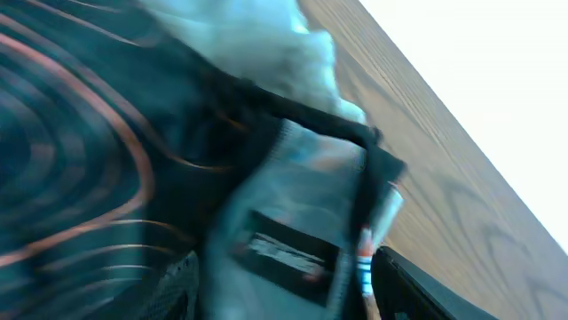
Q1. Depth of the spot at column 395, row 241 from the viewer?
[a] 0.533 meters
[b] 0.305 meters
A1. b

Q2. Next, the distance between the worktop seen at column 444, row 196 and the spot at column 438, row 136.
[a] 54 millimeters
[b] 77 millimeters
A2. b

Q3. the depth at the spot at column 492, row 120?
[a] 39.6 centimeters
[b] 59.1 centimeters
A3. a

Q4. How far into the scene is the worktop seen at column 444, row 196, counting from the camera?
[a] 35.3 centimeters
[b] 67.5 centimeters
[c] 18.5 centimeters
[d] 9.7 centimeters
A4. a

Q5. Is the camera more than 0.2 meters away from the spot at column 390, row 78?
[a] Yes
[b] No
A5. a

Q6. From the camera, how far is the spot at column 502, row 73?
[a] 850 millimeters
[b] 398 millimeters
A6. b

